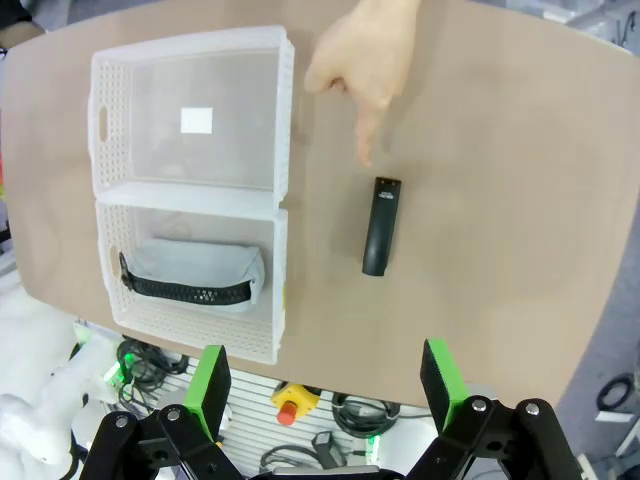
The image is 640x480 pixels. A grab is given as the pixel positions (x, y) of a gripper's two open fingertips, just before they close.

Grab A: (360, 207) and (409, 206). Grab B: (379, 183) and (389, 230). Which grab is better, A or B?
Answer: A

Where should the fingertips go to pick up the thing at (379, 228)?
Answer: [[361, 220], [401, 226]]

